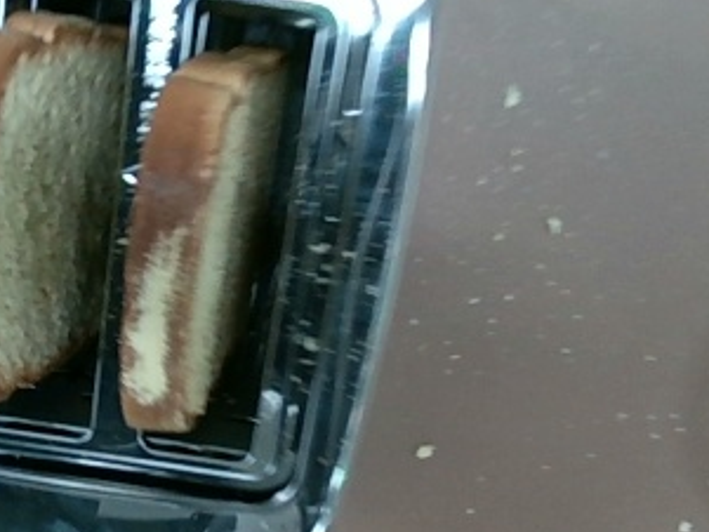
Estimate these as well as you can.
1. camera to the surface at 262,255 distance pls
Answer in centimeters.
Roughly 27.7 centimeters.
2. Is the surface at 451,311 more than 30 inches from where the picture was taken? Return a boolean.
false
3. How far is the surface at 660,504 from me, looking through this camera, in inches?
Roughly 19.7 inches from the viewpoint.
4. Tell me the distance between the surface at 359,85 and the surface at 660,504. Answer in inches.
Estimated: 13.4 inches.
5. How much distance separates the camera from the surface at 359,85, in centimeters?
It's about 26.3 centimeters away.
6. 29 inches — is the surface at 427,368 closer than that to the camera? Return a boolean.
true
